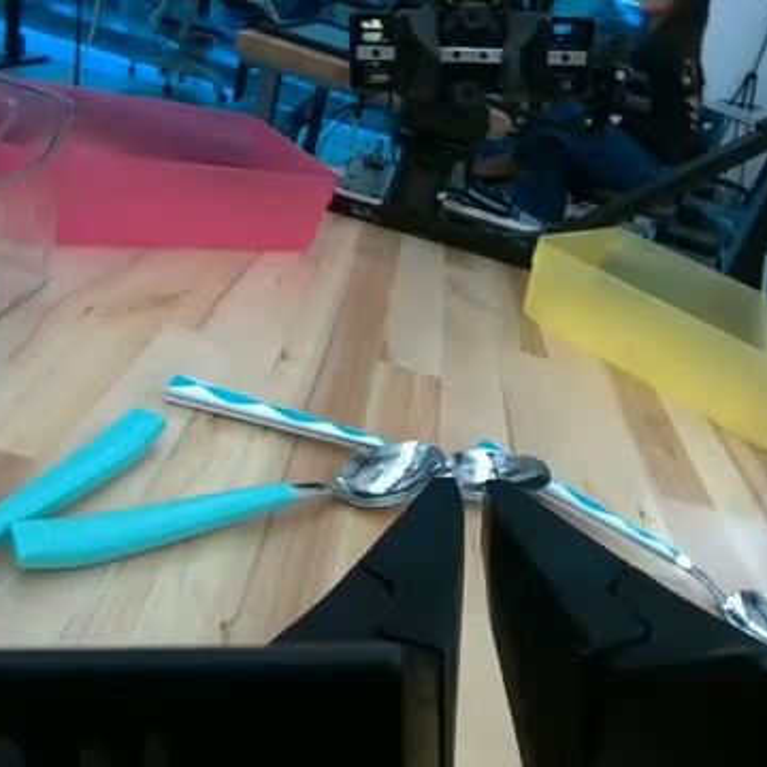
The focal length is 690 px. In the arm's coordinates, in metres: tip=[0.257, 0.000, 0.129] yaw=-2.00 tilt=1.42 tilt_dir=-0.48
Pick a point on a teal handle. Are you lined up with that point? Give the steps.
Teal handle: at (94, 465)
Going straight down, the gripper lands: below the image
Gap right in the image ≈ -0.105 m
Gap up in the image ≈ 0.142 m
Image right, in the arm's axes = (cos(yaw), sin(yaw)) = (cos(-2.00), sin(-2.00)) = (-0.416, -0.909)
Image up, in the arm's axes = (-sin(yaw), cos(yaw)) = (0.909, -0.416)
Move = gap right * image right + gap up * image up = -0.105 * (-0.416, -0.909) + 0.142 * (0.909, -0.416) = (0.173, 0.036) m
Target = tip + move = (0.257, 0.000) + (0.173, 0.036) = (0.430, 0.036) m
Length of the move = sqrt(0.173^2 + 0.036^2) = 0.177 m
Lined up (within 0.02 m)? 0.177 >= 0.02, so no
